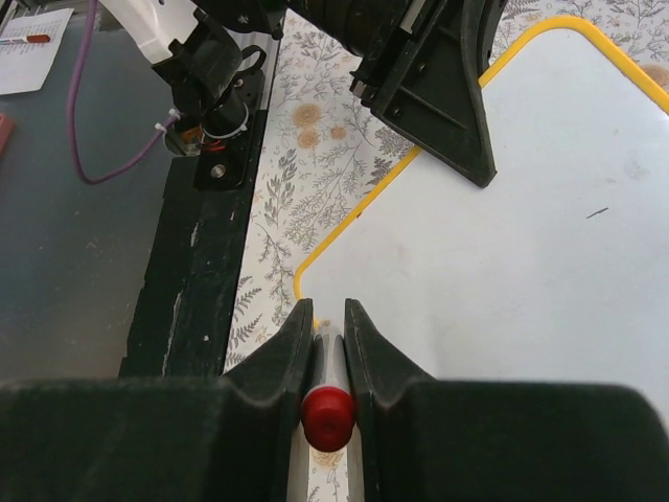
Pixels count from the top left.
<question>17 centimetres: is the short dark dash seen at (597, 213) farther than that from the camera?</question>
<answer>yep</answer>
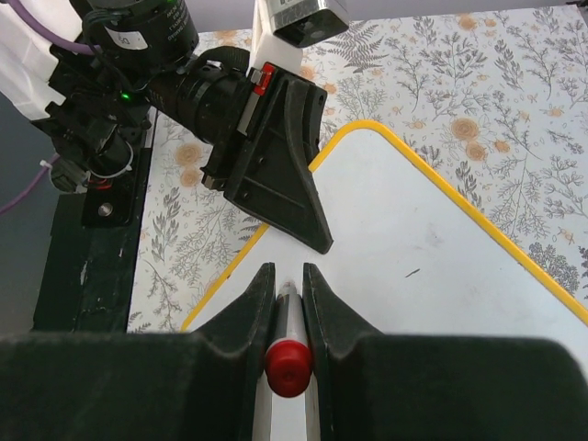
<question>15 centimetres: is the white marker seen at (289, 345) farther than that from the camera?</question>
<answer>nope</answer>
